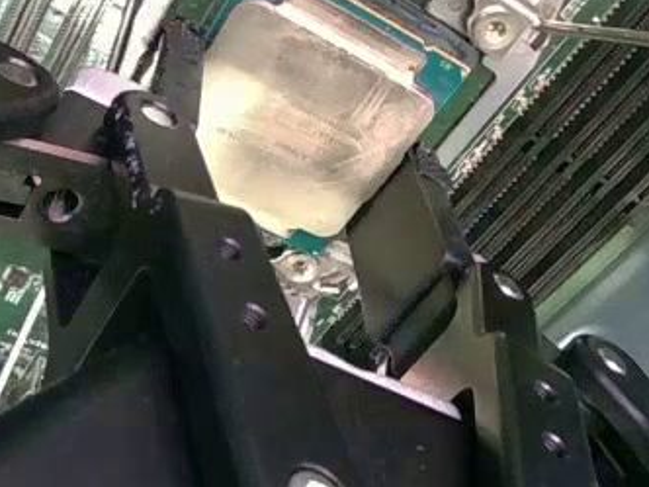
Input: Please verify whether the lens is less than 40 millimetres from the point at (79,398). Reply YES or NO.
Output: NO
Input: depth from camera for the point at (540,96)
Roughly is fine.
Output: approximately 168 millimetres
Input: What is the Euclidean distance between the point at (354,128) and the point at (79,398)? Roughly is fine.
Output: approximately 88 millimetres
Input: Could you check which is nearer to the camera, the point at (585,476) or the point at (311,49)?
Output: the point at (585,476)
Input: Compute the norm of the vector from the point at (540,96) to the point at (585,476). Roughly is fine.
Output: approximately 98 millimetres
